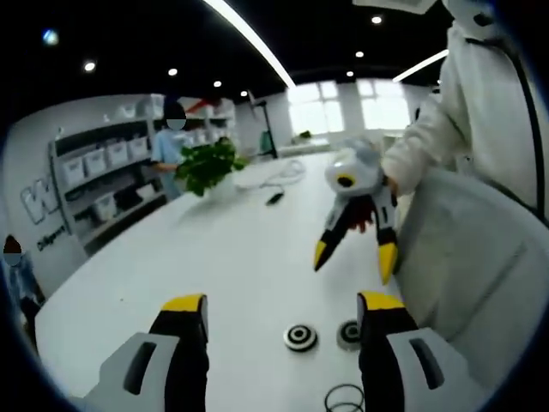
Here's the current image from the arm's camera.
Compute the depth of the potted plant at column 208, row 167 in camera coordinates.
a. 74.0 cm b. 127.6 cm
a
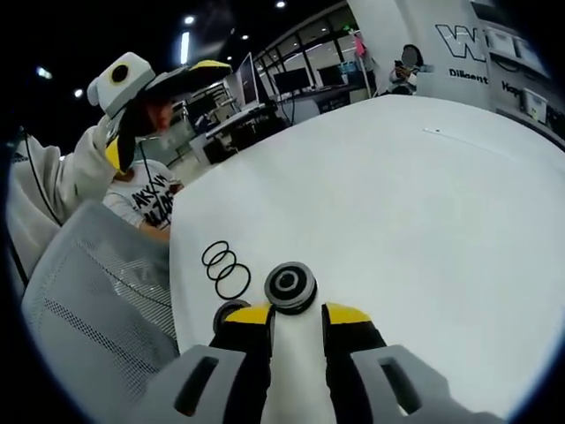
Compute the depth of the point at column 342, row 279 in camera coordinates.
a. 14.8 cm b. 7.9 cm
a
